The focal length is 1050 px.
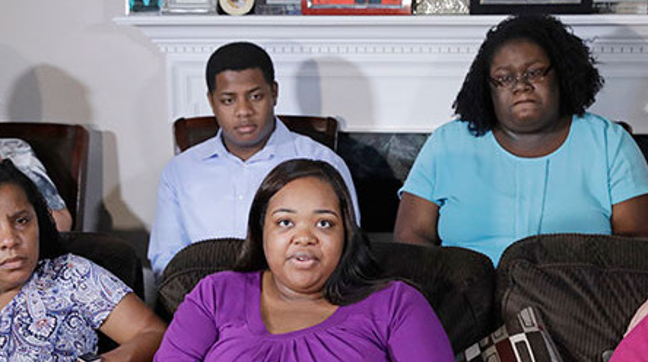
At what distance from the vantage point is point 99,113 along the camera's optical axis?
4220mm

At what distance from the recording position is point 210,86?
3253 millimetres

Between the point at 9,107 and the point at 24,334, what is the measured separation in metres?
2.16

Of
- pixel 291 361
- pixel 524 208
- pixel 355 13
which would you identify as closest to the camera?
pixel 291 361

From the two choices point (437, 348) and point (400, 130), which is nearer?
point (437, 348)

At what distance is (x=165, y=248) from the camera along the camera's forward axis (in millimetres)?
3215

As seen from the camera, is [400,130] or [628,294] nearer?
[628,294]

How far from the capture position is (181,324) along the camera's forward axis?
2.08 m

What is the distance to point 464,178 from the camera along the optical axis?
2931 millimetres

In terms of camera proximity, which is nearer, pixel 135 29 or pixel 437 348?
pixel 437 348

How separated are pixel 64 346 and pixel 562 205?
1365 millimetres

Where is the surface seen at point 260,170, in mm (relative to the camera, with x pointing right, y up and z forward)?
(-193, 33, 3247)

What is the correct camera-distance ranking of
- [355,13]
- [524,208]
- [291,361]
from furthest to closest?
[355,13] > [524,208] > [291,361]

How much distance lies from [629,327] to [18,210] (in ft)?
4.31

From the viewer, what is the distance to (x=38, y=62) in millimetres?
4224

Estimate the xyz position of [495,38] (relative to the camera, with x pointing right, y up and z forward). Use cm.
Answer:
(50, 41, 303)

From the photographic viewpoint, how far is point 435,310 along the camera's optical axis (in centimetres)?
226

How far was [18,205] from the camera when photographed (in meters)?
2.31

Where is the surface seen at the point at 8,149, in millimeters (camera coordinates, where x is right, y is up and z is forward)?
(-1068, 105, 3667)

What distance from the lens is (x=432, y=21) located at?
3765 mm

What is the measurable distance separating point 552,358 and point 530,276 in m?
0.21

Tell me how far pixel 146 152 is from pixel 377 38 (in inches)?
40.5

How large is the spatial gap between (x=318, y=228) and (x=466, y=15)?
6.36 feet
